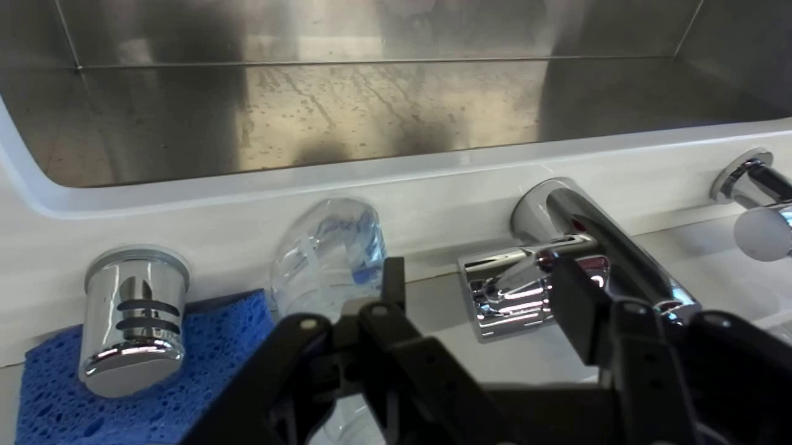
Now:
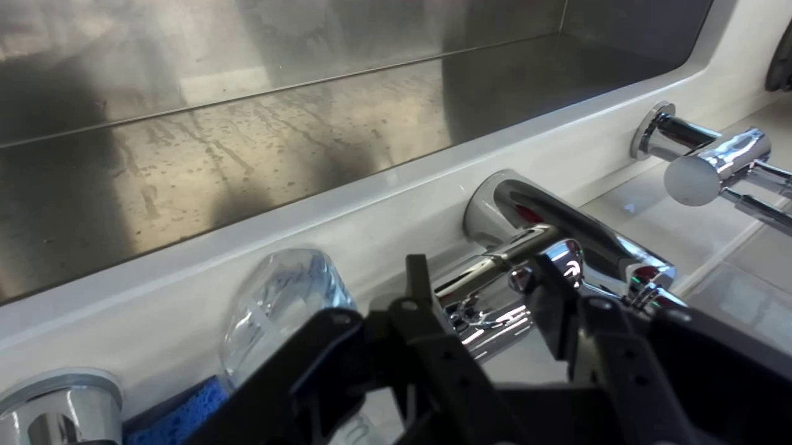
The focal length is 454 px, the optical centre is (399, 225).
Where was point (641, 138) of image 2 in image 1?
[725, 180]
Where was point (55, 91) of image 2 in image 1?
[196, 28]
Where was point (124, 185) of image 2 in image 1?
[230, 115]
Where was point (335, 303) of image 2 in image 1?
[373, 258]
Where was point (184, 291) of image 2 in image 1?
[254, 210]
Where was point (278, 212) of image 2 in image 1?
[345, 166]
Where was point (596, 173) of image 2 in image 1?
[666, 205]
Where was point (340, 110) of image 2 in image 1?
[426, 91]
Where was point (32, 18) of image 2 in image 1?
out of view
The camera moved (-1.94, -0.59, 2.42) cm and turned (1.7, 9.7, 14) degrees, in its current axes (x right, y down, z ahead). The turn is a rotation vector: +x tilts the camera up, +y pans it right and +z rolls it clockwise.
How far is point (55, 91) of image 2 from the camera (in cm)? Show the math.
Match in image 1: (196, 28)
Lens distortion: small
Corrected for the turn = (196, 28) rotated by (-1.7, -9.7, -14) degrees = (53, 93)
Shift in x = 53 - 55 = -2 px, too small to triangulate
Depth by eye ≈ 26.4 cm
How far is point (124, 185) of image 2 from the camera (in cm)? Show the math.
Match in image 1: (230, 115)
Lens distortion: small
Corrected for the turn = (230, 115) rotated by (-1.7, -9.7, -14) degrees = (115, 178)
Shift in x = 115 - 124 = -9 px, too small to triangulate
Depth by eye ≈ 23.7 cm
